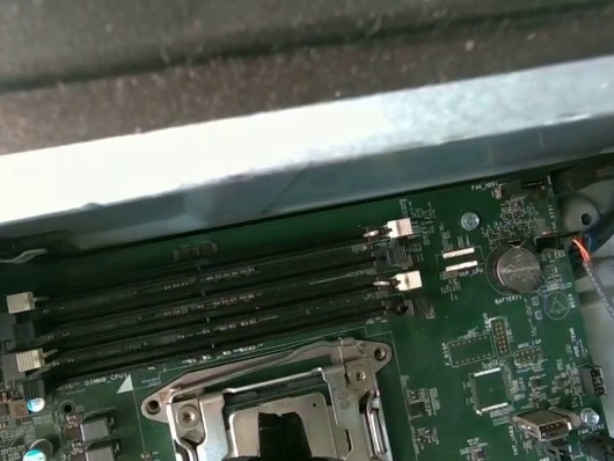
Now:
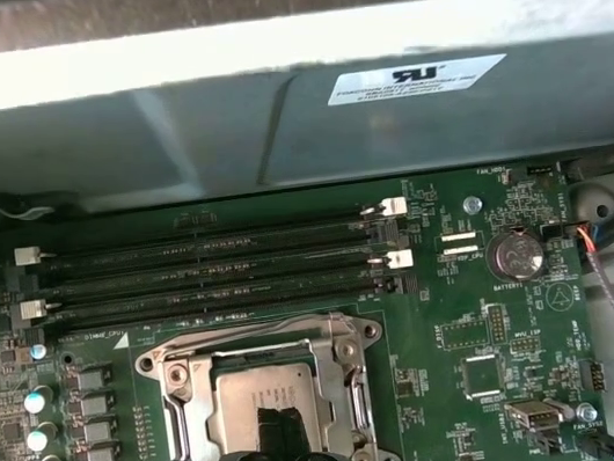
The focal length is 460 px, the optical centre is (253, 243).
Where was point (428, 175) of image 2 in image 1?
[425, 193]
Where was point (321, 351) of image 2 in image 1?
[334, 378]
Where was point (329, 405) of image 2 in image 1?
[346, 434]
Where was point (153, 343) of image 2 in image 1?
[159, 384]
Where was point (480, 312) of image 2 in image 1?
[483, 326]
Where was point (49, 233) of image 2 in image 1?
[39, 274]
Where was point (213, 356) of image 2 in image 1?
[224, 393]
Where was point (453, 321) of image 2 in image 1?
[459, 337]
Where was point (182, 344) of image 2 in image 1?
[190, 382]
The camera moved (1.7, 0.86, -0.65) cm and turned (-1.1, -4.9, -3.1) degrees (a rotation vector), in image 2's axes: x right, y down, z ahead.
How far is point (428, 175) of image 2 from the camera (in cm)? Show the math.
Match in image 1: (425, 193)
Lens distortion: small
Without the rotation = (425, 193) rotated by (1.1, 4.9, 3.1) degrees = (475, 193)
Disparity in x = 475 - 428 = 47 px
Pixels from centre = 475 - 253 = 222 px
Depth = (focal length * move right - pixels from centre * move ahead) / disparity = (460 * 1.7 - 222 * (-0.65)) / 47 = (782 - (-144.3)) / 47 = 926.3 / 47 = 19.7 cm
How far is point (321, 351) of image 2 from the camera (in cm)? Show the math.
Match in image 1: (334, 378)
Lens distortion: small
Without the rotation = (334, 378) rotated by (1.1, 4.9, 3.1) degrees = (367, 376)
Disparity in x = 367 - 321 = 46 px
Pixels from centre = 367 - 253 = 114 px
Depth = (focal length * move right - pixels from centre * move ahead) / disparity = (460 * 1.7 - 114 * (-0.65)) / 46 = (782 - (-74.1)) / 46 = 856.1 / 46 = 18.6 cm
